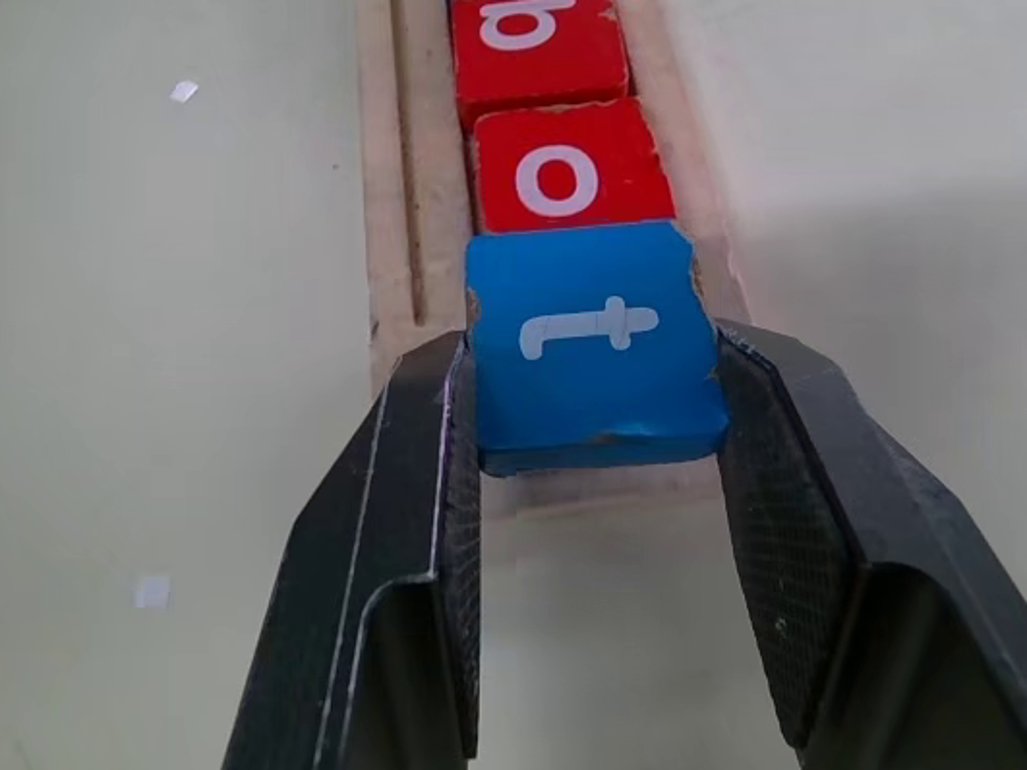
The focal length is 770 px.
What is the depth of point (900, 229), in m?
0.131
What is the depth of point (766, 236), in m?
0.132
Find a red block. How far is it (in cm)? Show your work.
Location: (552, 167)
Endpoints: (477, 175), (658, 157)
Span in pixels = √((658 - 477)² + (175 - 157)²) = 182 px
Physical span ≈ 2.9 cm
Depth = focal length · physical span / span in pixels = 770 · 2.9 / 182 = 12.3 cm
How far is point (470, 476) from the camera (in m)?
0.081
